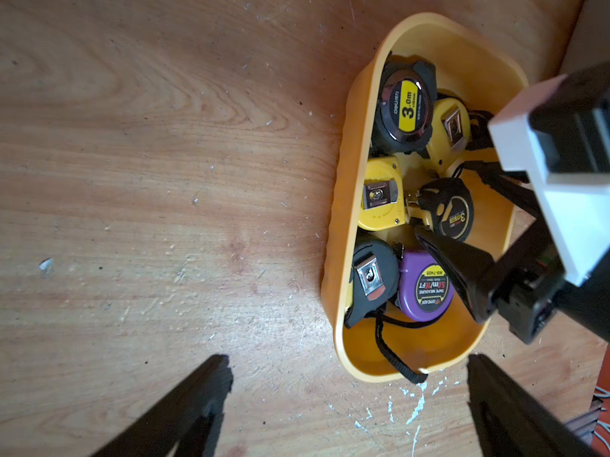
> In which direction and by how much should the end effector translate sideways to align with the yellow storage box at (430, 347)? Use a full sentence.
Compared with the fingertips, the yellow storage box at (430, 347) sits off to the side by 8.3 cm to the right.
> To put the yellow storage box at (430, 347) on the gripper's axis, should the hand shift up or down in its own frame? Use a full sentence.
To aim directly at the yellow storage box at (430, 347), the end effector must shift, in its own frame, down.
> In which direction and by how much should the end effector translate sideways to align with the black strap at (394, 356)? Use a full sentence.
Compared with the fingertips, the black strap at (394, 356) sits off to the side by 4.2 cm to the right.
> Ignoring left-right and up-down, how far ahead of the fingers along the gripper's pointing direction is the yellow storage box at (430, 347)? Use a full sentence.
Measured along the approach axis, the fingertips are short of the yellow storage box at (430, 347) by 10.2 cm.
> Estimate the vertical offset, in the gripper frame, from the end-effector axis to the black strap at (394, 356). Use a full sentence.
For the arm to point straight at the black strap at (394, 356), its up/down shift in the gripper frame is 9.4 cm down.
